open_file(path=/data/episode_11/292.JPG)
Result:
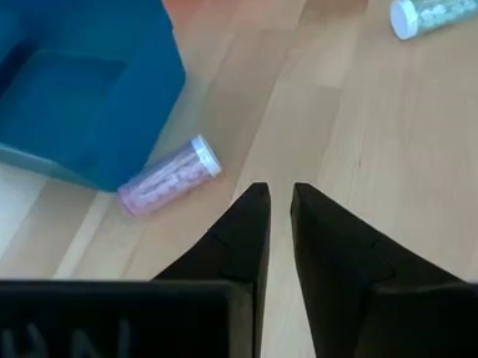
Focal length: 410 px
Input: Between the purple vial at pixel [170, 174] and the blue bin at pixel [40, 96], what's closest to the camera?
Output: The purple vial
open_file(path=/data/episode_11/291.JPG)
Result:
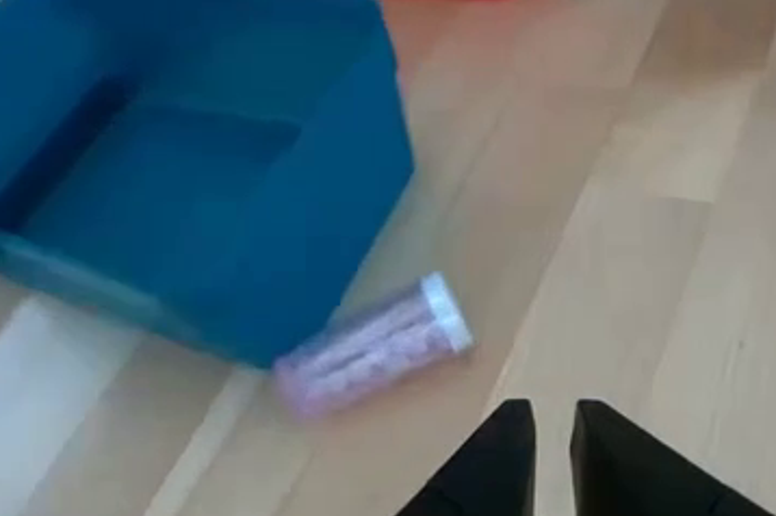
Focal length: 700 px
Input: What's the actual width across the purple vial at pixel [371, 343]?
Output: 2.4 centimeters
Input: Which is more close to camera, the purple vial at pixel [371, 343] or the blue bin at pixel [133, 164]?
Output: The purple vial
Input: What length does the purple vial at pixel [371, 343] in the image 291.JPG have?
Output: 6.4 centimeters
